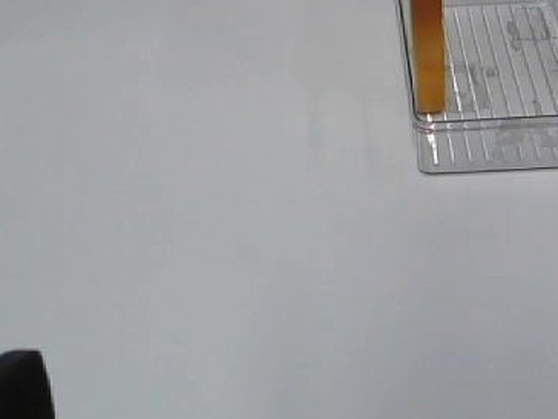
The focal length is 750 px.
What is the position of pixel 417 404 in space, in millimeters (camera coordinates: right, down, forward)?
(69, 97, 375)

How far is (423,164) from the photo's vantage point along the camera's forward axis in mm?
474

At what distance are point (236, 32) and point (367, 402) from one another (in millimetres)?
316

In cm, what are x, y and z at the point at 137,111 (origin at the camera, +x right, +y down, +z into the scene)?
(-9.7, -6.8, 53.4)

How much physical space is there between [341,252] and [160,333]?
0.361ft

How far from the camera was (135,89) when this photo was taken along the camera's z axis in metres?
0.548

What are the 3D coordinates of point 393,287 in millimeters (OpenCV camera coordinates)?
(64, 44, 421)

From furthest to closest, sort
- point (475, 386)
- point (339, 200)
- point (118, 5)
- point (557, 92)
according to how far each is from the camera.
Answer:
point (118, 5) → point (557, 92) → point (339, 200) → point (475, 386)

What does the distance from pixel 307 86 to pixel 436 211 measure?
0.142 meters

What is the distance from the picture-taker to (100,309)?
43.2 cm

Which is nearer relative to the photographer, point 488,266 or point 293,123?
point 488,266

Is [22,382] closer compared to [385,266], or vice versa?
[22,382]

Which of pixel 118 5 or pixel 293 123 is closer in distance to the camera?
pixel 293 123

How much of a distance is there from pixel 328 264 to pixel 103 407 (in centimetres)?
14.0

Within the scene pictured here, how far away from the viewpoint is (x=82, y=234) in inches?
18.42

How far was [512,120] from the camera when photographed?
1.437 ft

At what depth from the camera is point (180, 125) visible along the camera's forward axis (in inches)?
20.51

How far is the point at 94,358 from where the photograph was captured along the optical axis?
41.2cm

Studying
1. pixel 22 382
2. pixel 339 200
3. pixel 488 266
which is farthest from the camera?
pixel 339 200

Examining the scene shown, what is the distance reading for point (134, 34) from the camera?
590mm

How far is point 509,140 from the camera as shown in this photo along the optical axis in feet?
1.490

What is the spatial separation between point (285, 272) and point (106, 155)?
6.08 inches

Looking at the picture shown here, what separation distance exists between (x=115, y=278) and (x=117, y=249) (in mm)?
21
